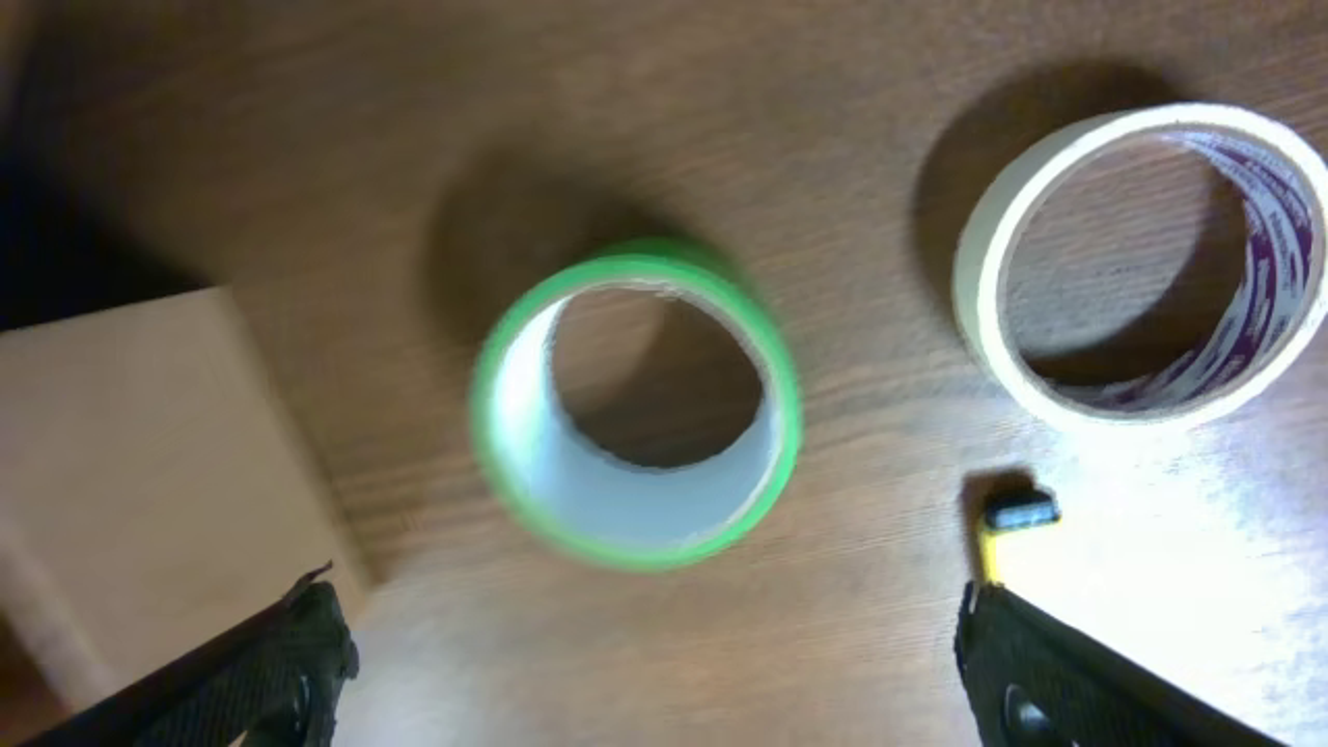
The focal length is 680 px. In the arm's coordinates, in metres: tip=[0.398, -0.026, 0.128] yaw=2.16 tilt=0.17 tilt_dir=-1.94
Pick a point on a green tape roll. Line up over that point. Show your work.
Green tape roll: at (638, 517)
Going straight down, the gripper lands at: (701, 356)
Offset right in the image ~ -0.018 m
Offset up in the image ~ -0.045 m
Image right, in the arm's axes = (cos(yaw), sin(yaw)) = (cos(2.16), sin(2.16)) = (-0.556, 0.831)
Image up, in the arm's axes = (-sin(yaw), cos(yaw)) = (-0.831, -0.556)
Move = offset right * image right + offset up * image up = -0.018 * (-0.556, 0.831) + (-0.045) * (-0.831, -0.556) = (0.047, 0.010) m
Target = tip + move = (0.398, -0.026) + (0.047, 0.010) = (0.445, -0.016) m
Distance to move = sqrt(0.047**2 + 0.010**2) = 0.048 m
Lined up already (within 0.02 m)? 0.048 >= 0.02, so no
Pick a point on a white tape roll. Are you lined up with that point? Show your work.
White tape roll: at (1252, 148)
Going straight down, the gripper lands at: (701, 356)
Offset right in the image ~ 0.142 m
Offset up in the image ~ 0.067 m
Image right, in the arm's axes = (cos(yaw), sin(yaw)) = (cos(2.16), sin(2.16)) = (-0.556, 0.831)
Image up, in the arm's axes = (-sin(yaw), cos(yaw)) = (-0.831, -0.556)
Move = offset right * image right + offset up * image up = 0.142 * (-0.556, 0.831) + 0.067 * (-0.831, -0.556) = (-0.135, 0.081) m
Target = tip + move = (0.398, -0.026) + (-0.135, 0.081) = (0.263, 0.055) m
Distance to move = sqrt((-0.135)**2 + 0.081**2) = 0.157 m
Lined up (within 0.02 m)? 0.157 >= 0.02, so no
